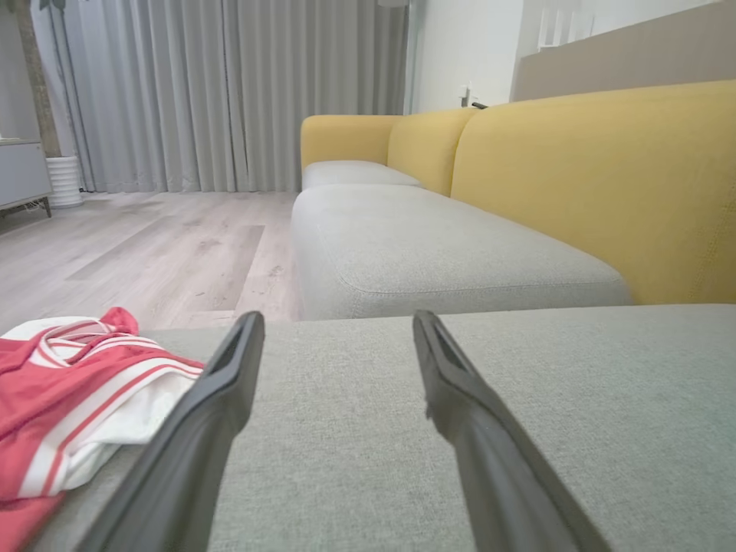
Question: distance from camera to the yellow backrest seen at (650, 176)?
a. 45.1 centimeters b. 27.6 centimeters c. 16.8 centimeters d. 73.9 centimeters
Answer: d.

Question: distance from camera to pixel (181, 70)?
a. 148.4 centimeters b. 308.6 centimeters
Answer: b.

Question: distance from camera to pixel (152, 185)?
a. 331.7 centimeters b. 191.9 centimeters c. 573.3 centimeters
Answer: a.

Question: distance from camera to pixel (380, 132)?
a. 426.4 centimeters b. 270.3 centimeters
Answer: b.

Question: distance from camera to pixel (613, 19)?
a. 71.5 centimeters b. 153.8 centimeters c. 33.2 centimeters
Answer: b.

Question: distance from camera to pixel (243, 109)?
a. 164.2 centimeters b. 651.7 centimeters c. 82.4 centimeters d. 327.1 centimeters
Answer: d.

